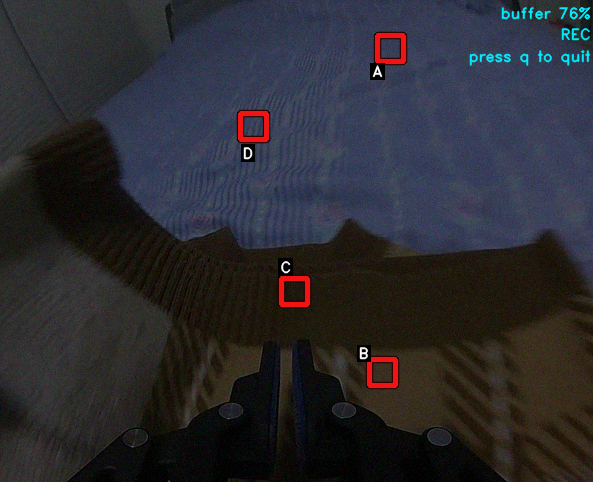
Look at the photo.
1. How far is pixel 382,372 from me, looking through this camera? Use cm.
Roughly 14.4 centimetres
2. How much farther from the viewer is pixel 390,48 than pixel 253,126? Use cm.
Roughly 10.5 centimetres
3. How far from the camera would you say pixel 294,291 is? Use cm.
Roughly 17.2 centimetres
